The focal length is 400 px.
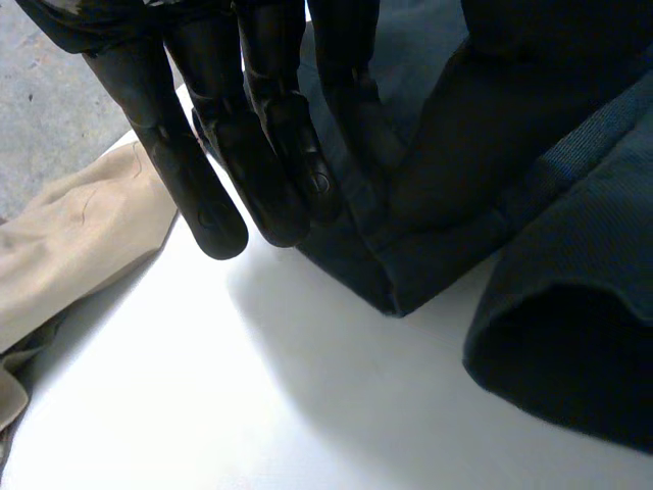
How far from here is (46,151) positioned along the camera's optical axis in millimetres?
518

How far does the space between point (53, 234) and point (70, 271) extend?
5.0 centimetres

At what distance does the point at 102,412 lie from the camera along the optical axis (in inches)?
6.32

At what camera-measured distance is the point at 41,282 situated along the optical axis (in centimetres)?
18.2

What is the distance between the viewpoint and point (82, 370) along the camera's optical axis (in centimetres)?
18.4

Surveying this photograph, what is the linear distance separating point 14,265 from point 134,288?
0.169 ft

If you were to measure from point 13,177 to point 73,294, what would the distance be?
17.19 inches

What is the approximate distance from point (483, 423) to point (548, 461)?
0.017 metres

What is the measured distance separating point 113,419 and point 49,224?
0.481 ft

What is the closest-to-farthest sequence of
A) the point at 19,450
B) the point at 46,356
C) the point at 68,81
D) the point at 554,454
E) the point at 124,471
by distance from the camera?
the point at 554,454
the point at 124,471
the point at 19,450
the point at 46,356
the point at 68,81

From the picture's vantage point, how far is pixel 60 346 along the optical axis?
8.00 inches

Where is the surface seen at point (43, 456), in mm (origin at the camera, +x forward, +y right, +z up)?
(160, -114, -84)

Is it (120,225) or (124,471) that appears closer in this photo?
(124,471)

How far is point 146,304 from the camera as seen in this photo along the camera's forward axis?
0.196m

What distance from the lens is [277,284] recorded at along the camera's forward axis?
17.1 cm

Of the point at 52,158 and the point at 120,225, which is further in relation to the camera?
the point at 52,158

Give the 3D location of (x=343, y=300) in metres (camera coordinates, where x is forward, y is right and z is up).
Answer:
(0.153, 0.006, -0.020)

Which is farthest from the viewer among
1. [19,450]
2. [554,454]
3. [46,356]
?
[46,356]

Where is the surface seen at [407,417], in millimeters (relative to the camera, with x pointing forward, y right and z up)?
(119, 24, -50)

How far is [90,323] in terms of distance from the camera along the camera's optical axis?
0.204 metres

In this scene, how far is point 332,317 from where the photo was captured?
150 mm

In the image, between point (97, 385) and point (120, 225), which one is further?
point (120, 225)

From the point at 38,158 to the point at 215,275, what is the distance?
47.6 centimetres
